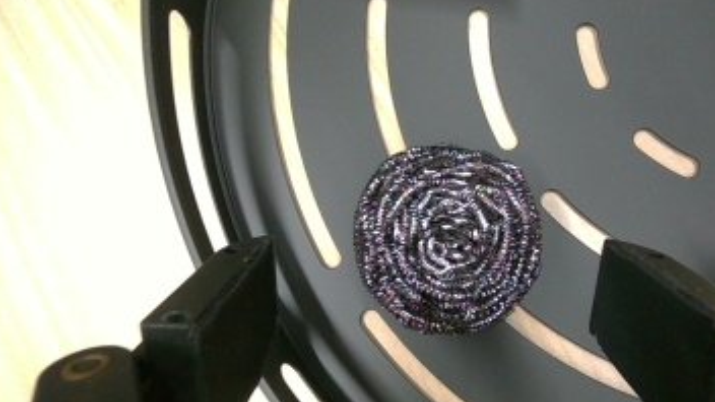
Q: Let's figure out how wide the scourer is. (in cm) Roughly is fine.
A: 6cm
Q: Give me the direct distance from the scourer at (445,238) to the tray at (675,78). (in cm) Roughly is fine.
A: 11cm
